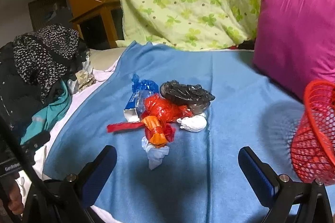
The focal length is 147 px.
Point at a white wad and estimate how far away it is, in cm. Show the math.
Pixel: (194, 124)
Opposite edges: (179, 127), (206, 121)
Span in pixels = sqrt((206 - 179)^2 + (127 - 121)^2) = 28 px
Real span ≈ 6.2 cm
Depth = focal length * real span / span in pixels = 147 * 6.2 / 28 = 32.5 cm
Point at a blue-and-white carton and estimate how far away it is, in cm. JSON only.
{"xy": [132, 106], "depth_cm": 37.9}
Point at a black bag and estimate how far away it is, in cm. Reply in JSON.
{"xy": [185, 94], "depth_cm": 30.8}
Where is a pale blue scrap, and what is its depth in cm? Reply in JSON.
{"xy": [156, 154], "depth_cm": 29.4}
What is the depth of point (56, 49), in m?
0.640
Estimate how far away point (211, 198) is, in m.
0.212
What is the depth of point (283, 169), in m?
0.213
